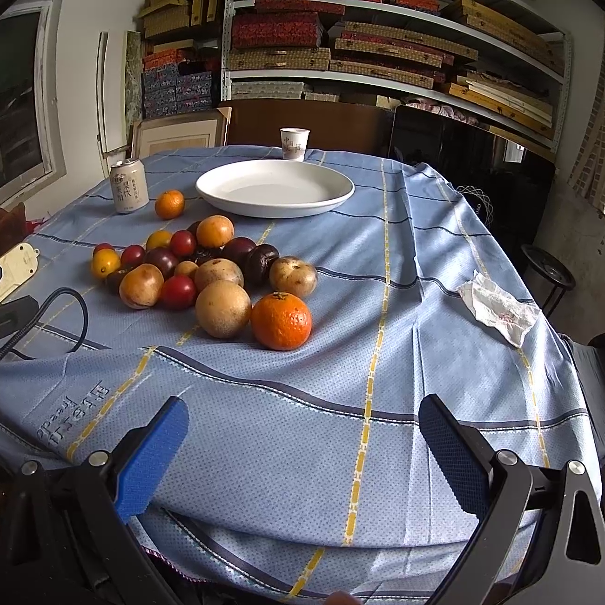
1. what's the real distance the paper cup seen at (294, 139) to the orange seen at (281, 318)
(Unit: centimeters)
About 58.0 cm, straight-line.
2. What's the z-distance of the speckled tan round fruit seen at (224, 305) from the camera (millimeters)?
Depth: 207 mm.
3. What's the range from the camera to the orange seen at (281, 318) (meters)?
I'd say 0.203 m.
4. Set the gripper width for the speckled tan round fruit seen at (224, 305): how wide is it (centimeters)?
The speckled tan round fruit seen at (224, 305): about 4.3 cm.
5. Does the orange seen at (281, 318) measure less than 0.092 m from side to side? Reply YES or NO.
YES.
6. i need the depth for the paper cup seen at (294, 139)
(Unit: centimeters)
I'd say 59.5 cm.
